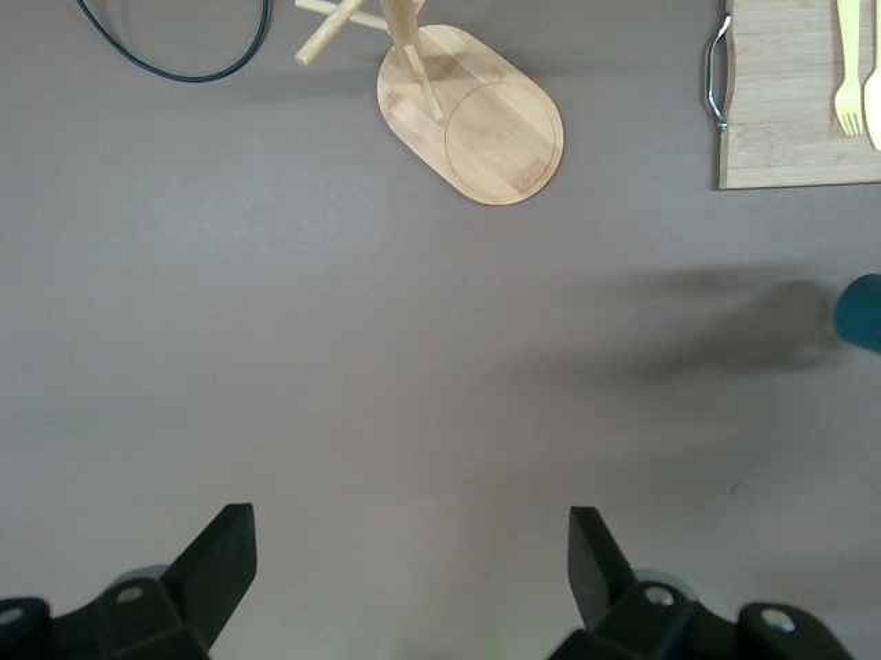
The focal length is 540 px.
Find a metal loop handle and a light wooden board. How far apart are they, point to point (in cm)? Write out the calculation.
Metal loop handle: at (723, 124), depth ≈ 56.9 cm
Light wooden board: at (497, 150), depth ≈ 58.0 cm
Offset in the image plane ≈ 24.3 cm
Depth offset = 58.0 − 56.9 = 1.1 cm
Total distance = √(offset in the image plane² + depth offset²) = √(24.3² + 1.1²) = 24.3 cm
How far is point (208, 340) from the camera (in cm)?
63.0
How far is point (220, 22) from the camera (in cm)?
57.1
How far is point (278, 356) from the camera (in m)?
0.632
